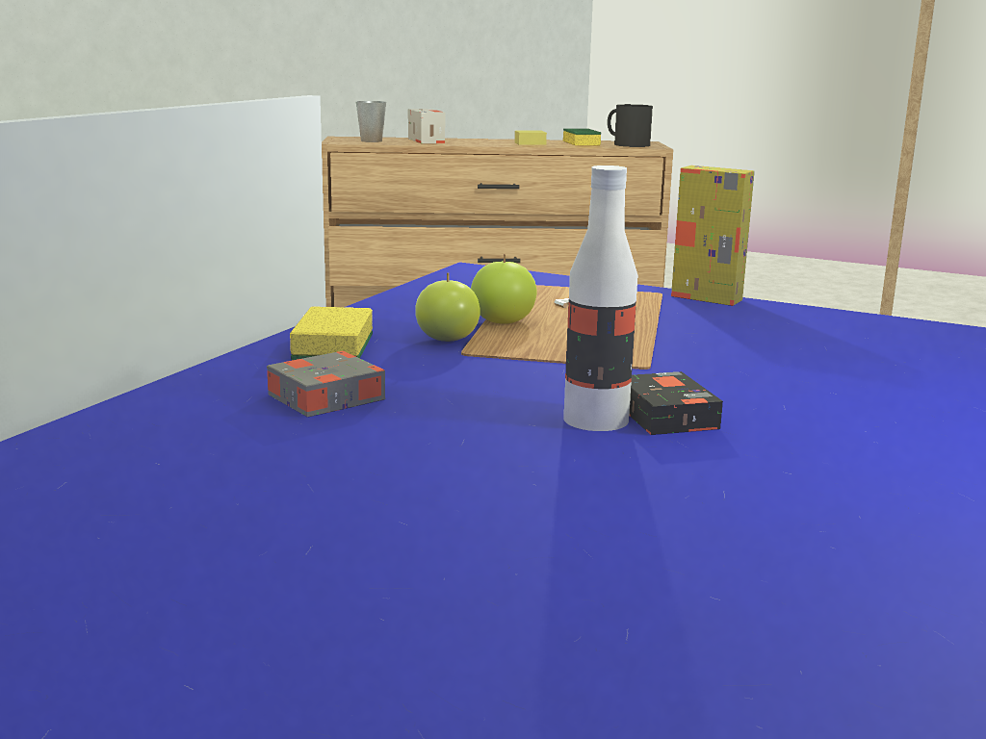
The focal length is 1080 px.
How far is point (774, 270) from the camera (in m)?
5.317
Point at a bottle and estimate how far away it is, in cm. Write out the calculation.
Location: (602, 312)
Edges: (596, 430), (608, 165)
Size in pixels = √((608 - 596)² + (430 - 165)²) = 265 px
Physical size ≈ 23.4 cm
Distance from the camera = focal length · physical size / size in pixels = 1080 · 23.4 / 265 = 95.4 cm
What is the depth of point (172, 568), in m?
0.716
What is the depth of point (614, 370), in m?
0.958
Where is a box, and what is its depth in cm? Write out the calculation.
Location: (712, 234)
Edges: (705, 301), (717, 168)
Size in pixels = √((717 - 705)² + (301 - 168)²) = 134 px
Physical size ≈ 17.5 cm
Distance from the camera = focal length · physical size / size in pixels = 1080 · 17.5 / 134 = 141.0 cm
